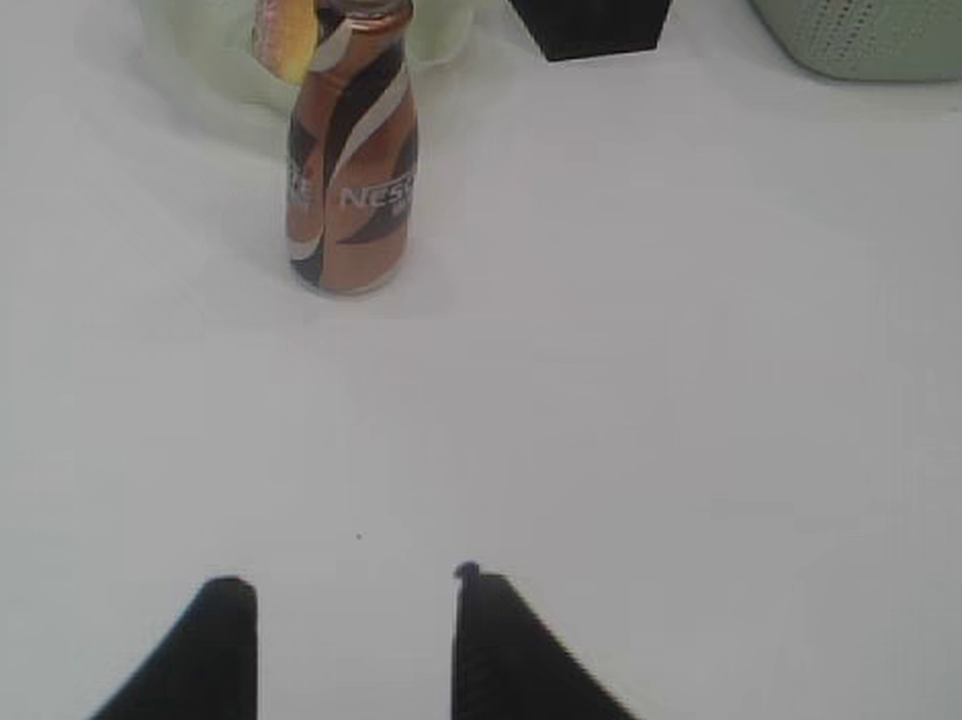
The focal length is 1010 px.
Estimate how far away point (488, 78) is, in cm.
59.1
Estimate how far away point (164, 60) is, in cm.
56.1
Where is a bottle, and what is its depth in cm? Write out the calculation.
Position in the image: (351, 162)
Edge pixels: (296, 108), (415, 111)
Apparent span = sqrt((415 - 296)^2 + (111 - 108)^2) = 119 px
Real span: about 4.9 cm
Depth = focal length * real span / apparent span = 1010 * 4.9 / 119 = 41.6 cm
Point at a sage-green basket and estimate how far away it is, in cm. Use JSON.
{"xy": [870, 3], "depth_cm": 55.1}
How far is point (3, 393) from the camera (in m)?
0.434
